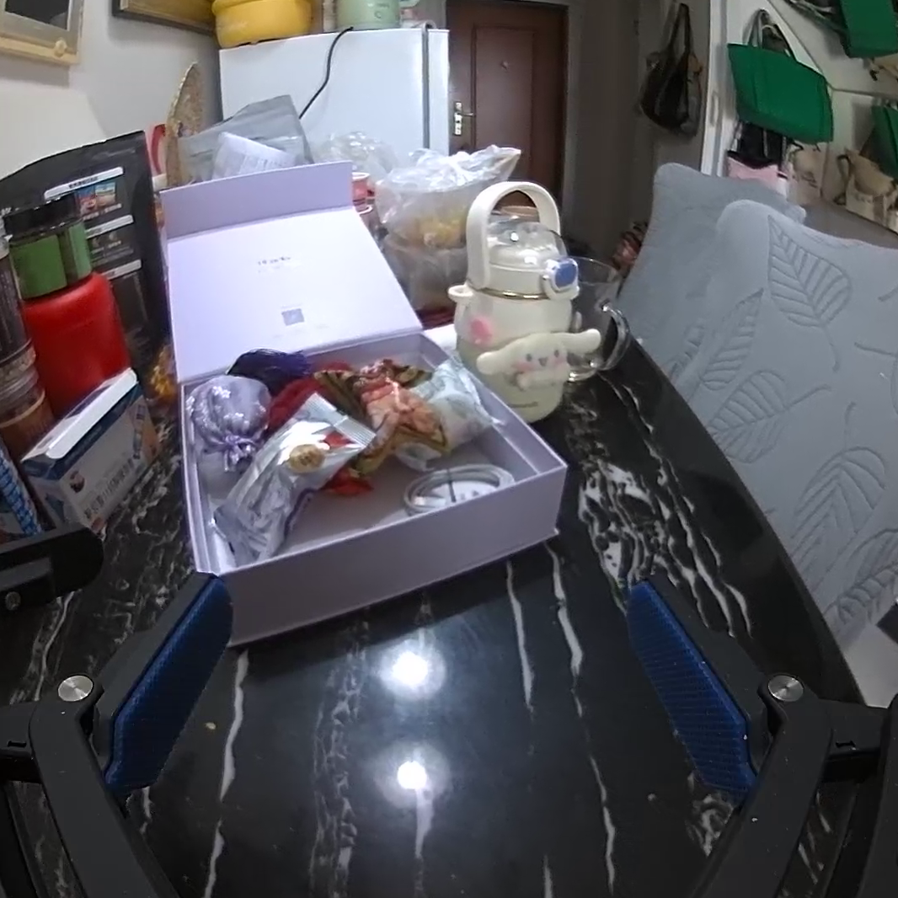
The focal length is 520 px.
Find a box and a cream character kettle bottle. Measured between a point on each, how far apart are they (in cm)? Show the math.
Box: pixel (83, 467), depth ~ 31.2 cm
Cream character kettle bottle: pixel (514, 300), depth ~ 37.2 cm
Gap across the image ~ 33.4 cm
Depth gap = 37.2 - 31.2 = 6.0 cm
Total distance = sqrt(gap across the image**2 + depth gap**2) = sqrt(33.4**2 + 6.0**2) = 33.9 cm
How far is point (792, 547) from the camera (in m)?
0.374
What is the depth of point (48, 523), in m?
0.315
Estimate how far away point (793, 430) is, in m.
0.409
